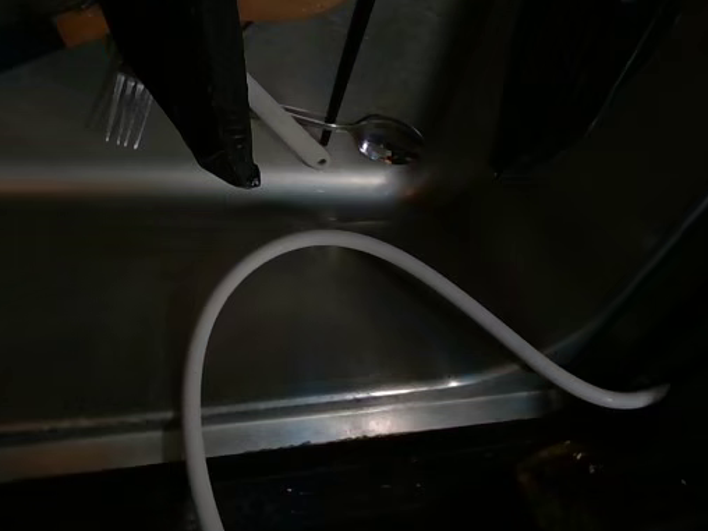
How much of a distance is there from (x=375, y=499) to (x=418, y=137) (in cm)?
27.5

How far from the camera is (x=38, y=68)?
330mm

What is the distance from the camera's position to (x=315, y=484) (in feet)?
1.179

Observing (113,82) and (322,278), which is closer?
(113,82)

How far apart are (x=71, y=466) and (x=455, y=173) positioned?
335mm

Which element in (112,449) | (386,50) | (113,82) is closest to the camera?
(112,449)

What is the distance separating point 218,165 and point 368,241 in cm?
28.7

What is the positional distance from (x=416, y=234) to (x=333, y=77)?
0.133m

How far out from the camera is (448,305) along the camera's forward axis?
0.408 meters

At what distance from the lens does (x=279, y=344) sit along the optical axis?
1.184 ft

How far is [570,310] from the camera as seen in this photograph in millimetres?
369

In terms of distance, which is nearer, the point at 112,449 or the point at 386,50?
the point at 112,449

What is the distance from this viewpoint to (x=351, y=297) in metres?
0.399

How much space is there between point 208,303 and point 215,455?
9.1cm

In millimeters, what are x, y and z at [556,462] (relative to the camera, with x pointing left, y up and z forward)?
(-147, -143, 413)

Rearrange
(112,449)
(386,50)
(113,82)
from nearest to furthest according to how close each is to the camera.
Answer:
(112,449) → (113,82) → (386,50)

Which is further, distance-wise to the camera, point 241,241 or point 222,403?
point 241,241

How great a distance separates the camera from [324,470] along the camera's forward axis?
351 mm

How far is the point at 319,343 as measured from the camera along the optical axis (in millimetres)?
369

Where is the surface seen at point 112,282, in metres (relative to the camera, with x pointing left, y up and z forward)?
(0.158, -0.011, 0.353)

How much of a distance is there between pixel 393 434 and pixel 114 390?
175 millimetres

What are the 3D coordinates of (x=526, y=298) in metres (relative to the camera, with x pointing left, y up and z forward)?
(-0.117, -0.023, 0.383)

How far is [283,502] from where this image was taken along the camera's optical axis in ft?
1.184
